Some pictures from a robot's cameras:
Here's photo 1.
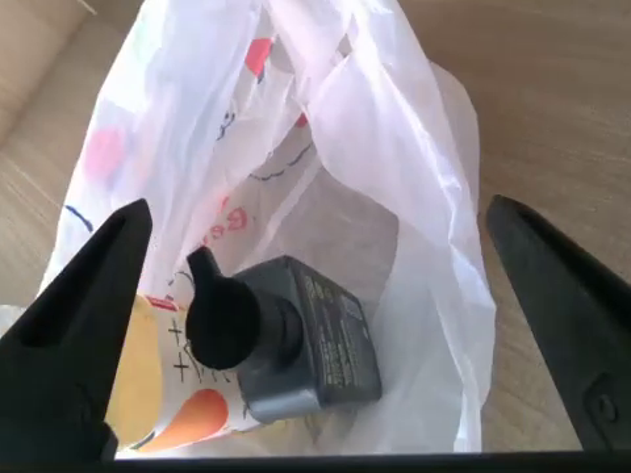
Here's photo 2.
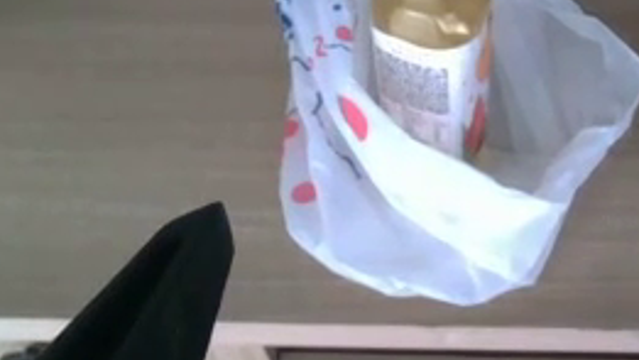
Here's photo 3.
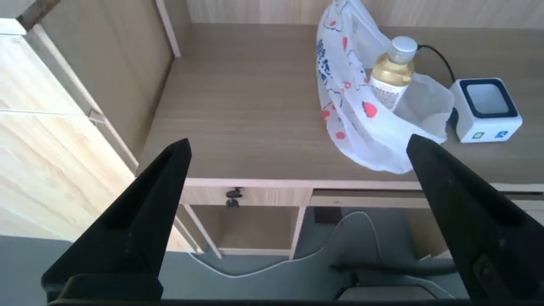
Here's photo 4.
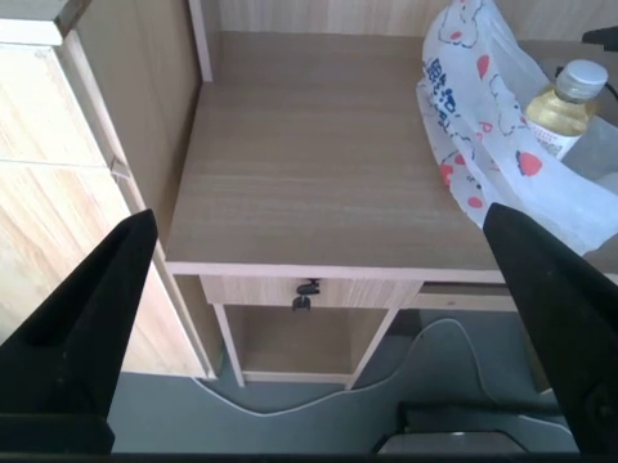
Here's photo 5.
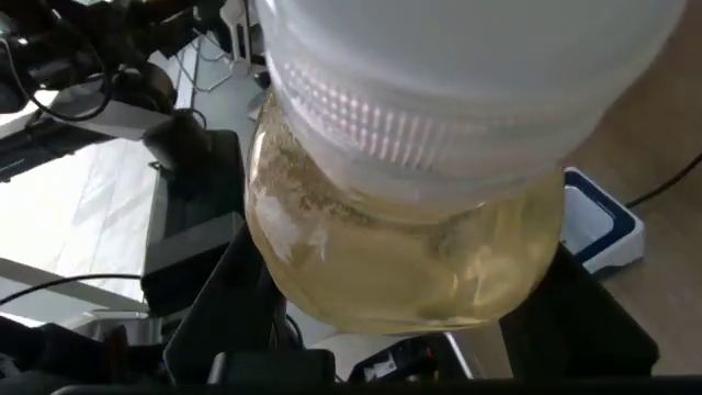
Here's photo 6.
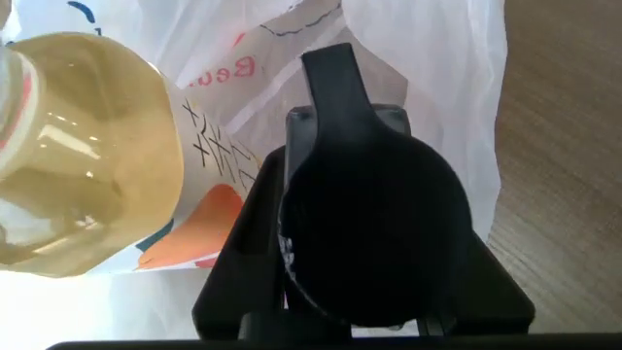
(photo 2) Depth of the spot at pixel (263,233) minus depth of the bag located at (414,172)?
9.2 centimetres

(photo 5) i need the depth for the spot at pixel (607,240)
33.5 centimetres

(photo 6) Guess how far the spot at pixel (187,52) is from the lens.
18.7 centimetres

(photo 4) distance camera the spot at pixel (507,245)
11.9 centimetres

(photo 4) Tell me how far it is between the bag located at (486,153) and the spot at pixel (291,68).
31.3 centimetres

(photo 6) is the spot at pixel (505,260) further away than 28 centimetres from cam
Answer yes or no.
no

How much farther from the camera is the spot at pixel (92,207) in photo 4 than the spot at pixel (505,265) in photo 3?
34.4 centimetres

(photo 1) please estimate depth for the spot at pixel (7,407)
6.3 centimetres

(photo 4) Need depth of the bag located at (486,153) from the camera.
45.9 centimetres

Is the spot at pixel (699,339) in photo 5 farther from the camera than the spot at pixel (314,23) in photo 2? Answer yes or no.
no

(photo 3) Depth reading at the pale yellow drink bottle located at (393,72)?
39.0 centimetres

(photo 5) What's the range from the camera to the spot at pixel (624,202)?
35.0 centimetres

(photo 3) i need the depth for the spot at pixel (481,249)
8.3 centimetres

